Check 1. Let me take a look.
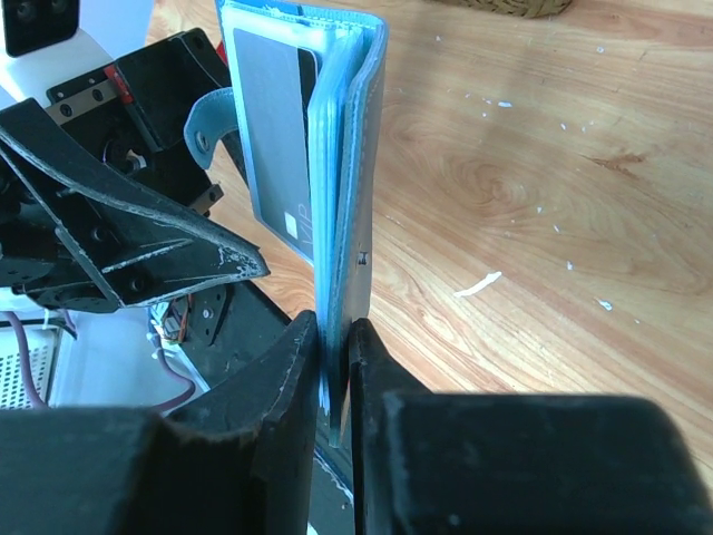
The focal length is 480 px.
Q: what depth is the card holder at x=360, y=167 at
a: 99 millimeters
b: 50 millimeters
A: a
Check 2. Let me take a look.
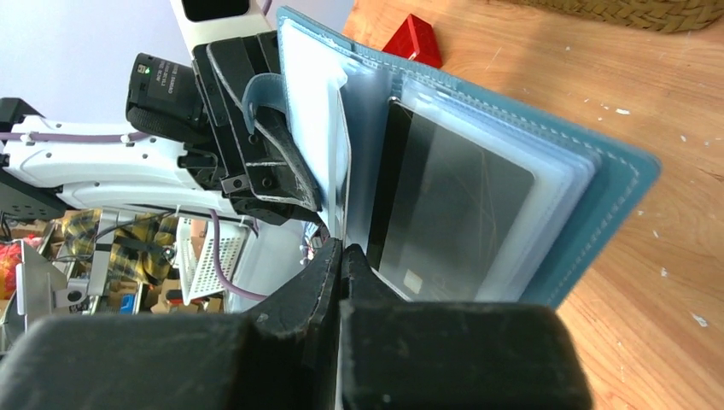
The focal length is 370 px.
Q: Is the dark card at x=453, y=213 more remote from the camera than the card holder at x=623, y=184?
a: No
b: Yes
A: b
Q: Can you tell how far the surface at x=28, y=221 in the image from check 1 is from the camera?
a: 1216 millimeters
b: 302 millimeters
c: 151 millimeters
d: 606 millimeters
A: b
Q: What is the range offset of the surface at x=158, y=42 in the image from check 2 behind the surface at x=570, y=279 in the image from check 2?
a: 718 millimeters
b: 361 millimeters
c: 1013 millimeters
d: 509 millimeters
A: d
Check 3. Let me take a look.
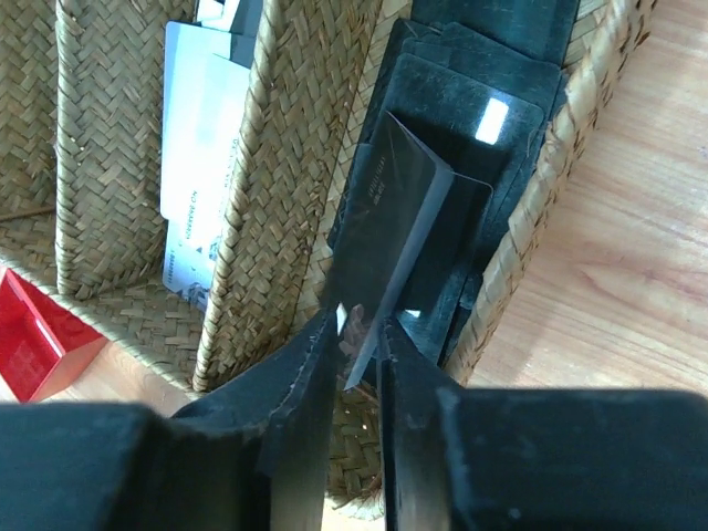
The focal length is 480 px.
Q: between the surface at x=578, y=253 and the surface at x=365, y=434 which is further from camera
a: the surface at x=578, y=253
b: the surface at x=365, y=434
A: b
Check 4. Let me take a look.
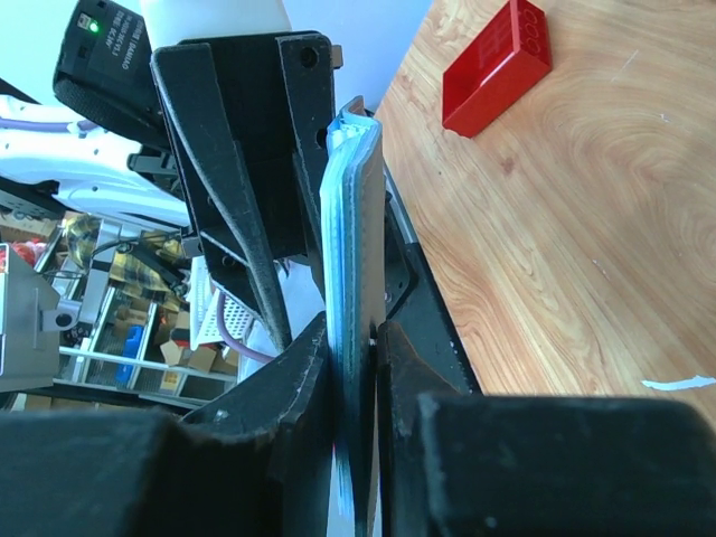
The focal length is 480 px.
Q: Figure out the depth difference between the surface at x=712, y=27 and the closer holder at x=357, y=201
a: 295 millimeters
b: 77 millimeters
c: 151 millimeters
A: c
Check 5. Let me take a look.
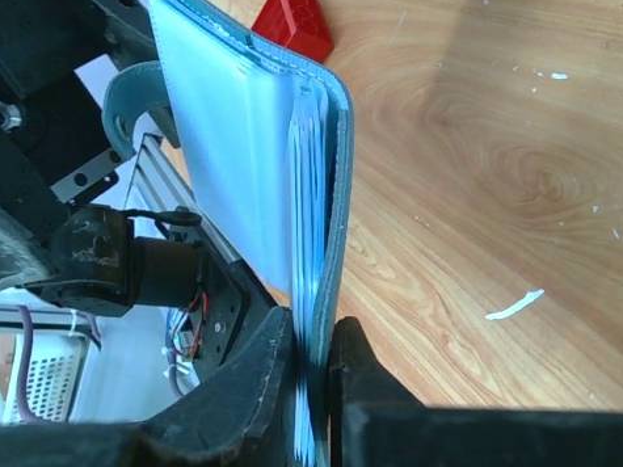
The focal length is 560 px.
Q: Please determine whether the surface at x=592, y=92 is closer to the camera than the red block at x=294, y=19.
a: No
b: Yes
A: b
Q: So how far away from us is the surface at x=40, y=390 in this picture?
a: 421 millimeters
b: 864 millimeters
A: b
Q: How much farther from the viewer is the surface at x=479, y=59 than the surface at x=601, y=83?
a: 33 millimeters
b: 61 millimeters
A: b
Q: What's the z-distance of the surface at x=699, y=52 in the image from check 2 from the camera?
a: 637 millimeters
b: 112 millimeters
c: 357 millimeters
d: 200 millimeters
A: d
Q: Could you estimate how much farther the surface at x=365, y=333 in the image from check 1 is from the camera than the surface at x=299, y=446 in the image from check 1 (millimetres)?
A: 22 millimeters
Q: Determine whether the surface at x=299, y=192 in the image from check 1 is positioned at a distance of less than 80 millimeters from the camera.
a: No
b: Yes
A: a
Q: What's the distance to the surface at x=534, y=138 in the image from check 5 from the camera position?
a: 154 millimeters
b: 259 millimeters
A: b
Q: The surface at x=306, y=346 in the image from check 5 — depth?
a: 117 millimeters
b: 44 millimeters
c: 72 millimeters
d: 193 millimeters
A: a
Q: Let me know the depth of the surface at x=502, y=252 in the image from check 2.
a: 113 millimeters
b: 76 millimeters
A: a
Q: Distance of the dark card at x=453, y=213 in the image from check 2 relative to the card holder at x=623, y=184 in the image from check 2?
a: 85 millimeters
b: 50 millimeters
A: b
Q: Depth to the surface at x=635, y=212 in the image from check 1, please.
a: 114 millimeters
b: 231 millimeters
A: b
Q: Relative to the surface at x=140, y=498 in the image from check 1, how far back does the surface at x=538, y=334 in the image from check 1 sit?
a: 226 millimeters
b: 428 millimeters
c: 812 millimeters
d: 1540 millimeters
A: a
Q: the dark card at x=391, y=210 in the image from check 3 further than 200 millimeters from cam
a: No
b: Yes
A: a
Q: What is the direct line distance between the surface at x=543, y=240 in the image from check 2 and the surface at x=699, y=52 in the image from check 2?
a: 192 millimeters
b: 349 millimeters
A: a
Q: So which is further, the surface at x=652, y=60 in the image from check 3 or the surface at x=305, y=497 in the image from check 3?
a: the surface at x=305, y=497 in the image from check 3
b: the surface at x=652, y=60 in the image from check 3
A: b
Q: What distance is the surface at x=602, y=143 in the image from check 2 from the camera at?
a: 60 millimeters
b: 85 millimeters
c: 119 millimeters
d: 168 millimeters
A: b
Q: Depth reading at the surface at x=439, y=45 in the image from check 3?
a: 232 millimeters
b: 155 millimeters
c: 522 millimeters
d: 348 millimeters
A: b
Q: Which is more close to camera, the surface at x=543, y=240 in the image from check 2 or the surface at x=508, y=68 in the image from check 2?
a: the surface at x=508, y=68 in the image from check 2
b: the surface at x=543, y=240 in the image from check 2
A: b
